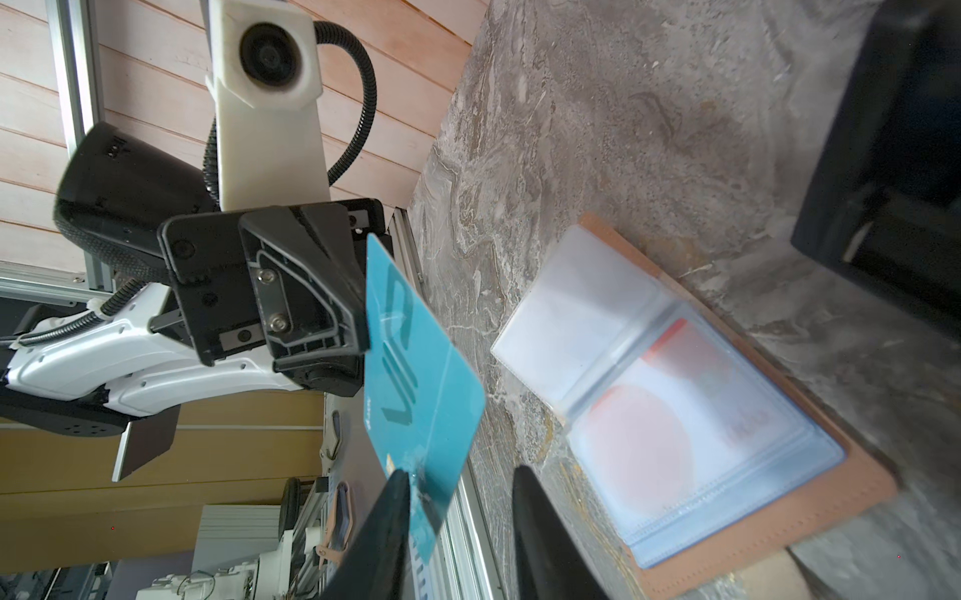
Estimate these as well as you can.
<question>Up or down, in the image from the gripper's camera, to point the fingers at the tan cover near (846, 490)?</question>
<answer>Down</answer>
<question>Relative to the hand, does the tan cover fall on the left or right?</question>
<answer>Right</answer>
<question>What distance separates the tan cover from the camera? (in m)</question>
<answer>0.108 m</answer>
